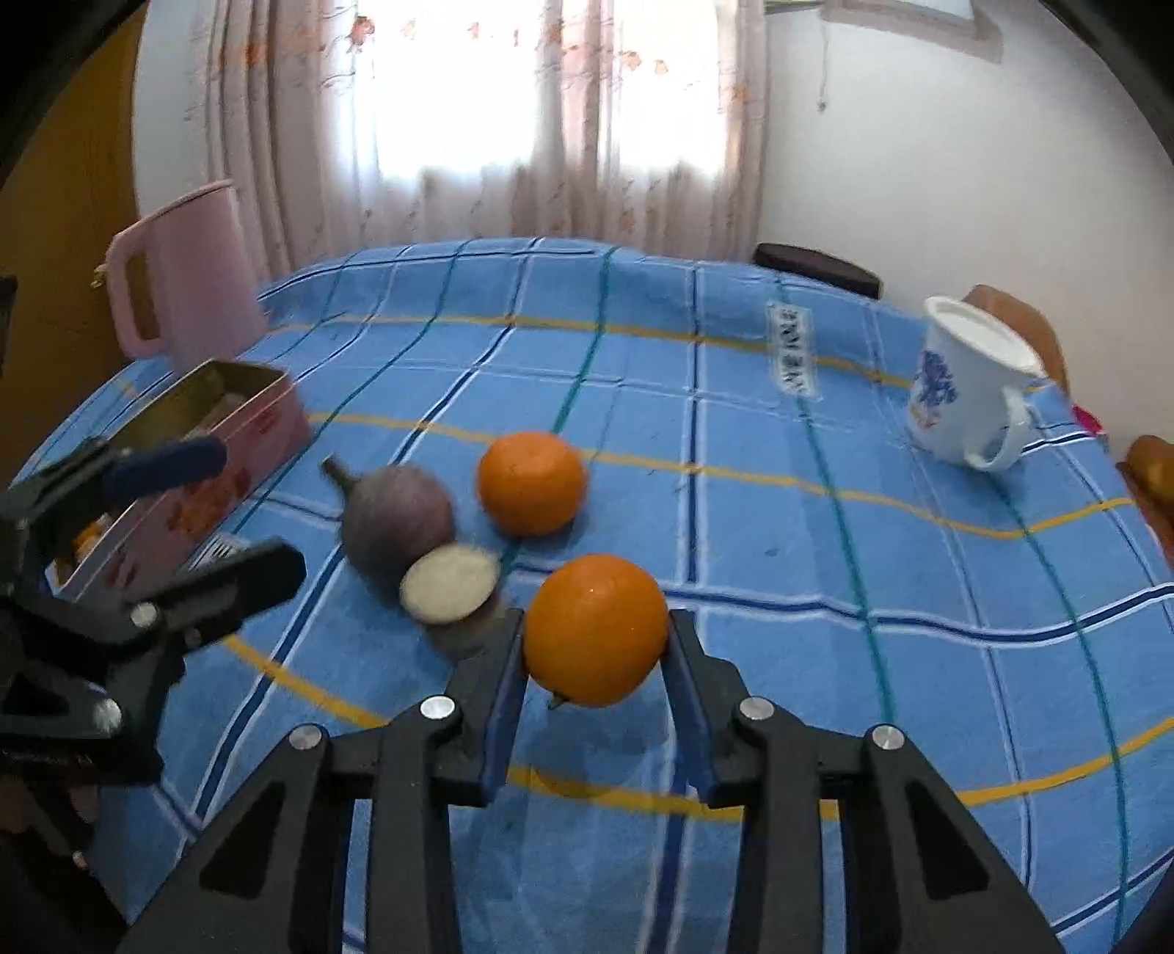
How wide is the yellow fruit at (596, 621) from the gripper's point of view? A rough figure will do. 33mm
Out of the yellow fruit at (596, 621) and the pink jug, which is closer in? The yellow fruit
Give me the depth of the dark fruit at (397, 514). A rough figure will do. 147mm
